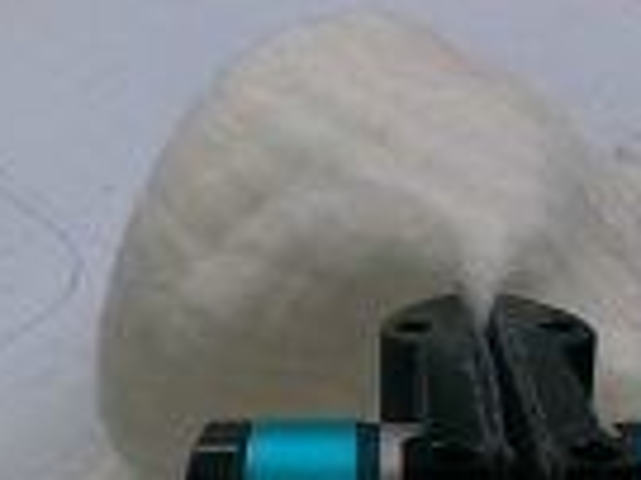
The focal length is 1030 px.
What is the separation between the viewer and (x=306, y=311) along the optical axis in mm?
123

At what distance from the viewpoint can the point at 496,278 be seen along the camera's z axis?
0.115 metres

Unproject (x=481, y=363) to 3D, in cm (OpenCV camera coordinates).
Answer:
(1.5, 1.2, 9.6)

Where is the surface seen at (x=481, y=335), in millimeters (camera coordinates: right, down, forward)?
(17, 10, 105)

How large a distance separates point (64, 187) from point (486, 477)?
0.715ft

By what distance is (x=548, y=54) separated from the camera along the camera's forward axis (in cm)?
40.8

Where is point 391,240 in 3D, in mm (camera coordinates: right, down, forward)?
(8, 0, 117)

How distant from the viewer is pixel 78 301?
23.9 centimetres

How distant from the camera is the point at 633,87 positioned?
0.396 metres

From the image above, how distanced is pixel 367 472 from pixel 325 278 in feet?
0.135

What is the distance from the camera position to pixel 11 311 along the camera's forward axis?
234 millimetres

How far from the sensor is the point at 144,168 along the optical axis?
0.291 metres

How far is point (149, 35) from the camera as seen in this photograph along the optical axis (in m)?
0.362

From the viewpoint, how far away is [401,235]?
0.117m
